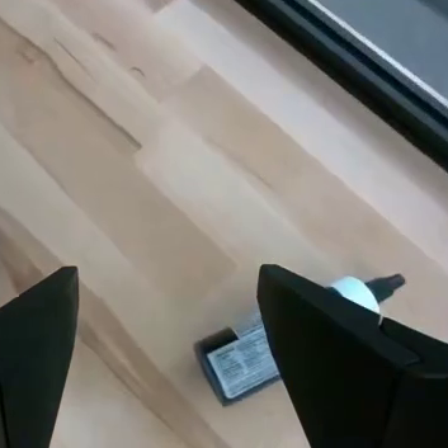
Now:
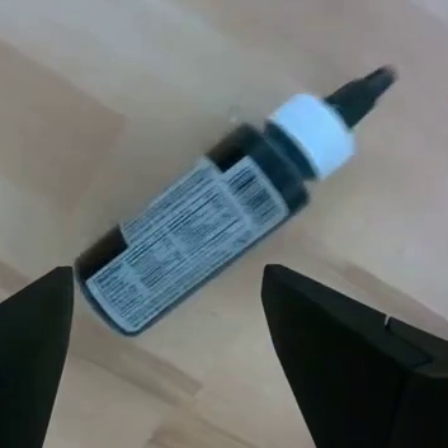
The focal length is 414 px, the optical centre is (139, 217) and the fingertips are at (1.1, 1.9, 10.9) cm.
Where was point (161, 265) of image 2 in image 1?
[258, 355]
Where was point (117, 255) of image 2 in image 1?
[231, 342]
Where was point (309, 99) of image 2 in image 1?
[356, 279]
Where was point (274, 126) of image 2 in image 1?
[335, 289]
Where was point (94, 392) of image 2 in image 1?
out of view
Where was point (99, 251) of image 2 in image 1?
[217, 338]
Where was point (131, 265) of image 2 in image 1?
[240, 350]
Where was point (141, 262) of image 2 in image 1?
[246, 349]
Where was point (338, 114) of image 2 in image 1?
[372, 293]
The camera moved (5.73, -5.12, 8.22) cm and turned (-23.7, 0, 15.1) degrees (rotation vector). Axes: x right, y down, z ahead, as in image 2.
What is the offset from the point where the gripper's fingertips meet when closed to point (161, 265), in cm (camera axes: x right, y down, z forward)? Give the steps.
In image 1: (258, 355)
Lens distortion: small
Corrected for the turn = (258, 355) rotated by (23.7, 0, -15.1) degrees = (263, 146)
Parallax in y = 146 - 265 = -119 px
Pixels from centre = 146 - 217 = -71 px
Depth = (focal length · move down - pixels from centre · move ahead) / parallax = (414 · (-5.12) - (-71) · 8.22) / (-119) = (-2119.68 - (-583.62)) / (-119) = -1536.06 / (-119) = 12.9 cm
Right of the camera = (x - centre x) · depth / focal length = (161 - 139) · 12.9 / 414 = 0.7 cm
Down from the camera = (y - centre y) · depth / focal length = (265 - 217) · 12.9 / 414 = 1.5 cm
Offset = (right, down, depth) - fingertips = (0.7, 1.5, 12.9) - (1.1, 1.9, 10.9) = (-0.4, -0.4, 2.0) cm
Is that point where the fingertips would close? no
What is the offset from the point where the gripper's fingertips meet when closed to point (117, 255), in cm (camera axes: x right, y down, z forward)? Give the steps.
In image 1: (231, 342)
Lens distortion: small
Corrected for the turn = (231, 342) rotated by (23.7, 0, -15.1) degrees = (235, 141)
Parallax in x = 235 - 117 = 118 px
Pixels from centre = 235 - 139 = 96 px
Depth = (focal length · move right - pixels from centre · move ahead) / parallax = (414 · 5.73 - 96 · 8.22) / 118 = (2372.22 - 789.12) / 118 = 1583.1 / 118 = 13.4 cm
Right of the camera = (x - centre x) · depth / focal length = (117 - 139) · 13.4 / 414 = -0.7 cm
Down from the camera = (y - centre y) · depth / focal length = (255 - 217) · 13.4 / 414 = 1.2 cm
Offset = (right, down, depth) - fingertips = (-0.7, 1.2, 13.4) - (1.1, 1.9, 10.9) = (-1.8, -0.7, 2.5) cm
Is that point where the fingertips would close? no
